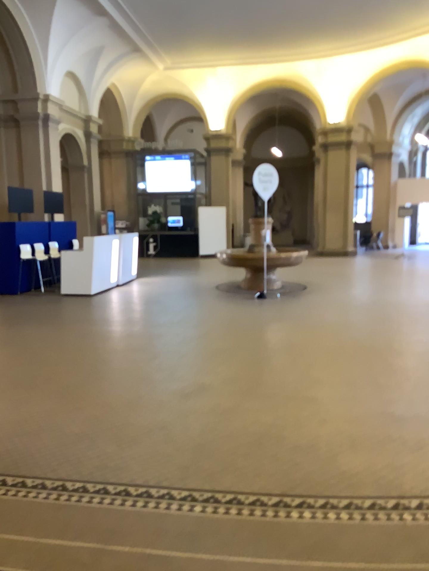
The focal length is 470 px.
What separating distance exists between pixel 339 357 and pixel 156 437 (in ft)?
8.13

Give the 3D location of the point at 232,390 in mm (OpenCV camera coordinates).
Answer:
(165, 980, 4117)

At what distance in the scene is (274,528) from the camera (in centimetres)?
229

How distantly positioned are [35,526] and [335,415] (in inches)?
88.2

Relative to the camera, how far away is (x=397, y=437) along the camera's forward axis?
10.6ft

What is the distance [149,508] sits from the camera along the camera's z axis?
2453 mm

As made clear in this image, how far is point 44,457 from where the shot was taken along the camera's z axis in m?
2.97

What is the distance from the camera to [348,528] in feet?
7.48

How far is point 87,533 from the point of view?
2.26 metres

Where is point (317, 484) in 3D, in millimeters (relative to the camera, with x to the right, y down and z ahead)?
(592, 1172, 2672)

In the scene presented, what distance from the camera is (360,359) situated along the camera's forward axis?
491 centimetres

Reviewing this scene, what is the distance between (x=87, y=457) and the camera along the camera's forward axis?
297cm

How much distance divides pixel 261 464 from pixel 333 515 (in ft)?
1.94

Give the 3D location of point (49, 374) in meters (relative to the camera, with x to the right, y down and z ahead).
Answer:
(-1.59, 0.92, 4.51)

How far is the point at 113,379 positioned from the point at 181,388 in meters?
0.68

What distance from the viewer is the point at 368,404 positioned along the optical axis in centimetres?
382
